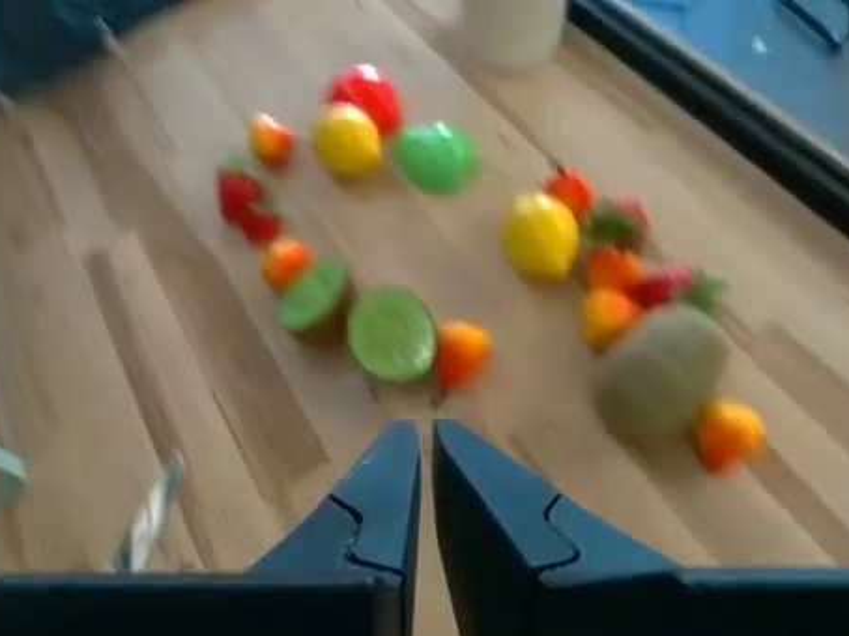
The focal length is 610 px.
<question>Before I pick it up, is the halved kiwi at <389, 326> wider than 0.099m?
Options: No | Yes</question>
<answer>No</answer>
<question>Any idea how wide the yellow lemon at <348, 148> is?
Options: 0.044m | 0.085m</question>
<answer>0.044m</answer>
